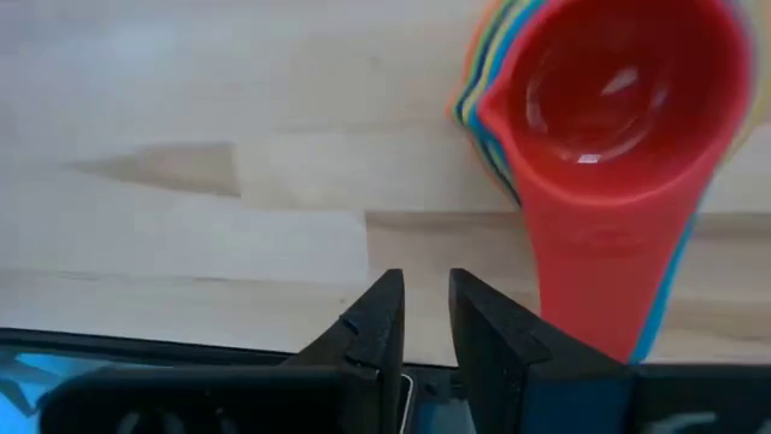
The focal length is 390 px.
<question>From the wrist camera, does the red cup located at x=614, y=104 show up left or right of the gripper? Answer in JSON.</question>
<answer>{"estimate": "right"}</answer>
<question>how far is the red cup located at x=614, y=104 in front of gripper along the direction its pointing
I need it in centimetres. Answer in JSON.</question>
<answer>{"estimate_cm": 2.2}</answer>
